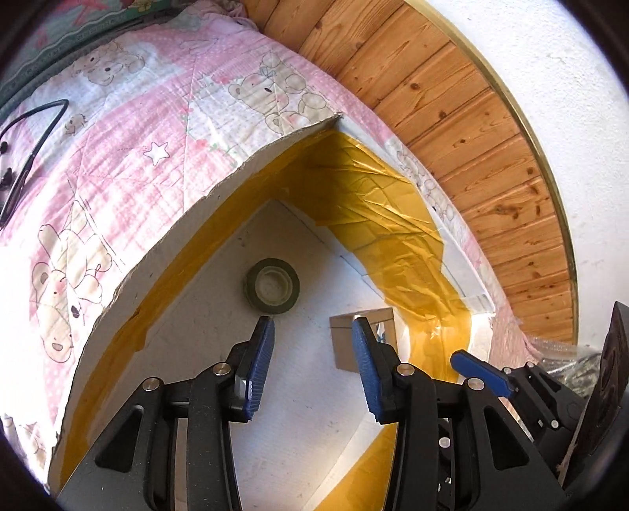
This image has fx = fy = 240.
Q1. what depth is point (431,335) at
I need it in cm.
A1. 23.1

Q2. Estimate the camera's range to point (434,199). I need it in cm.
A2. 38.7

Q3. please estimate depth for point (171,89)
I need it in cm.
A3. 19.8

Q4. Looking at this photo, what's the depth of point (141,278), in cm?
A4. 7.2

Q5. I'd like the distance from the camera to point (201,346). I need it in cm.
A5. 16.5

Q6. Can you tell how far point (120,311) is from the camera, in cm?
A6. 6.8

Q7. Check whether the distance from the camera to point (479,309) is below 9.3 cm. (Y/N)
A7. N

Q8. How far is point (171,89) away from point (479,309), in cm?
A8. 40.6

